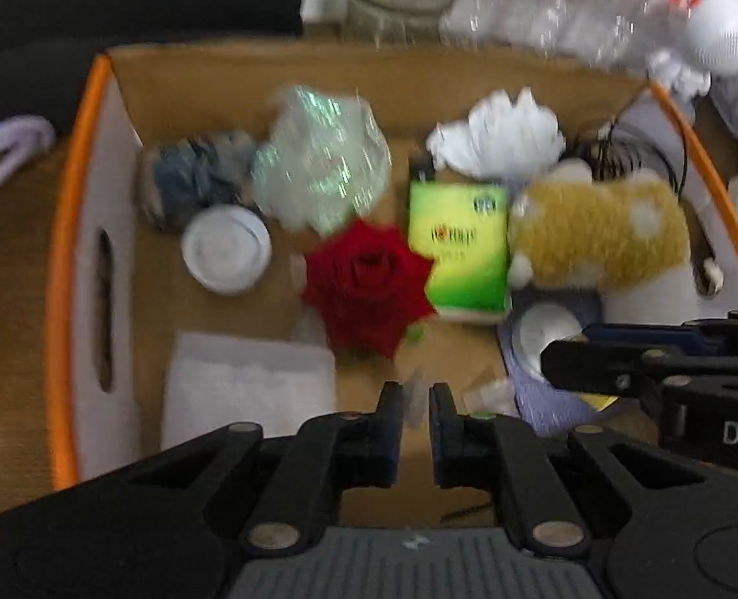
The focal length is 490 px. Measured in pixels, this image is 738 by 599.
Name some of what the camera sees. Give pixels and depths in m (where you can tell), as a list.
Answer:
- rose (366, 288): 0.202 m
- box (71, 203): 0.154 m
- clear wrapper (416, 405)

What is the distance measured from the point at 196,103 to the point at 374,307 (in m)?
0.140

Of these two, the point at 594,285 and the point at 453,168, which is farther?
the point at 453,168

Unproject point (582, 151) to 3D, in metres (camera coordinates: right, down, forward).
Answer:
(0.142, -0.099, 0.292)

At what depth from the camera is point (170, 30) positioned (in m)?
0.203

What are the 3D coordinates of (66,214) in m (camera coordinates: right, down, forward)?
(-0.111, -0.029, 0.151)

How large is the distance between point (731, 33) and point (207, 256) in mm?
413

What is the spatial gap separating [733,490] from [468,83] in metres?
0.242

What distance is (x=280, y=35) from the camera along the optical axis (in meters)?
0.214

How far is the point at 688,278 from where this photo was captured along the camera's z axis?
0.212 m

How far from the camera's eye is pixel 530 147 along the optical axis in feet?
0.835

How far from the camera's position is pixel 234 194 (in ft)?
0.748

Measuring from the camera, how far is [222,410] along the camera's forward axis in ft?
0.544

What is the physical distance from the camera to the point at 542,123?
266 millimetres

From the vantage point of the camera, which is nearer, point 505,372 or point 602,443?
point 602,443

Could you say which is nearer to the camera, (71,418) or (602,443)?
(602,443)

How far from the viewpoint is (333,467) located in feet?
0.285

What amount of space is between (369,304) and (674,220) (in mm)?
157
